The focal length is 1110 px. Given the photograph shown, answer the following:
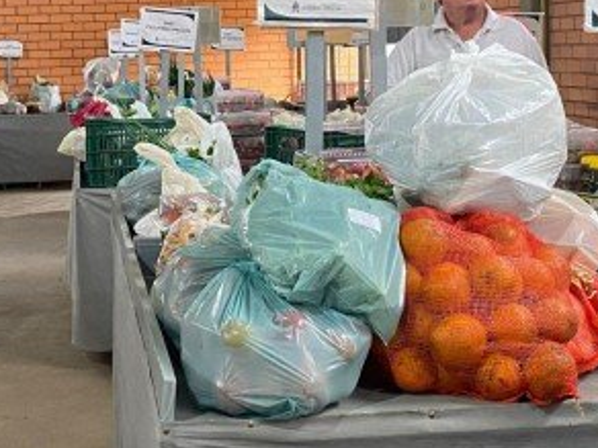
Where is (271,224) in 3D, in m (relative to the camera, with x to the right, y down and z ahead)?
(-0.05, 0.00, 1.91)

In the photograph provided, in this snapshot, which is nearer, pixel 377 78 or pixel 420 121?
pixel 420 121

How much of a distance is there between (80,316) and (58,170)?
638 centimetres

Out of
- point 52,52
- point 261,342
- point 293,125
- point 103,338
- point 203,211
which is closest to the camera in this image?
point 261,342

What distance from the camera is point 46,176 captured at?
1109 cm

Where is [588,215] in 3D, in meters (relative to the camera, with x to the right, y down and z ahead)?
(0.56, -0.02, 2.22)

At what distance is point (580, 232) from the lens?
2.20 meters

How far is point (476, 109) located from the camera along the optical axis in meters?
2.09

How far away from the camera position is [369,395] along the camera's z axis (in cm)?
201

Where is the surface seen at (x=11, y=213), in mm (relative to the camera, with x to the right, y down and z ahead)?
(-2525, -86, 9531)

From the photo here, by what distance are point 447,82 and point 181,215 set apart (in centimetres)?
106

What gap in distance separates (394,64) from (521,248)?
2305 millimetres

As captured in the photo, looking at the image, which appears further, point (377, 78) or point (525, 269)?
point (377, 78)

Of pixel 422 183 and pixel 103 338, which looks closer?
pixel 422 183

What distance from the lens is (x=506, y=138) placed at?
6.80 ft

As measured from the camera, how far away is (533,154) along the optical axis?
210cm

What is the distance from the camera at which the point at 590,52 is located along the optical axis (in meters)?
7.16

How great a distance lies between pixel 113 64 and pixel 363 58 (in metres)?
2.58

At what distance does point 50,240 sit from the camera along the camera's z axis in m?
8.16

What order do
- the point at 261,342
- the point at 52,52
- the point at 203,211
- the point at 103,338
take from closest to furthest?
the point at 261,342, the point at 203,211, the point at 103,338, the point at 52,52

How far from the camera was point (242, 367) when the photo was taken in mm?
1872

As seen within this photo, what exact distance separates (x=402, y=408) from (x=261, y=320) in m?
0.28

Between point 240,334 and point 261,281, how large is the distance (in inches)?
5.7
